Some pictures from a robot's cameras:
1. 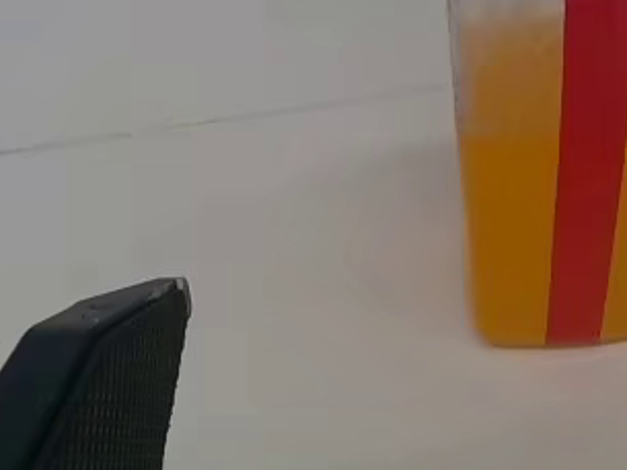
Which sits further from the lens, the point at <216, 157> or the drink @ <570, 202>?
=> The point at <216, 157>
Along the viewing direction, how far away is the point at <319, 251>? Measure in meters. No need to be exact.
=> Around 0.21m
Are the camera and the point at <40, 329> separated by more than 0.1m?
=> No
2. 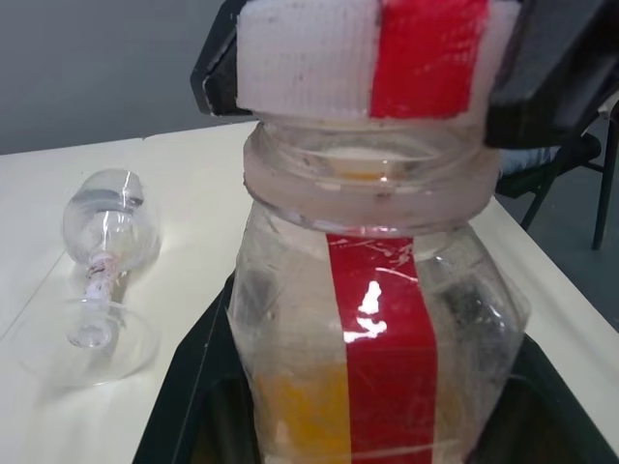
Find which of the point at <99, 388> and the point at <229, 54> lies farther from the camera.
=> The point at <99, 388>
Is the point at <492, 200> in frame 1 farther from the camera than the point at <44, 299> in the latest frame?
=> No
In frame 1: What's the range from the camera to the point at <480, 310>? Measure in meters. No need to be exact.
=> Around 0.17m
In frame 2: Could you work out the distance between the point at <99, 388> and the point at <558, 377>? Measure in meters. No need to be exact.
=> Around 0.24m
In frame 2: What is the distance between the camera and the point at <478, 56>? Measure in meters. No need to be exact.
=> Around 0.06m
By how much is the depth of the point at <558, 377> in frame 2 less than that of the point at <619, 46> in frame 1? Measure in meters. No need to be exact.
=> 0.07m
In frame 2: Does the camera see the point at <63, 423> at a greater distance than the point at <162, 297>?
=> No
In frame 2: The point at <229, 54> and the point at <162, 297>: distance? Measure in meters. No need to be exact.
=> Around 0.25m
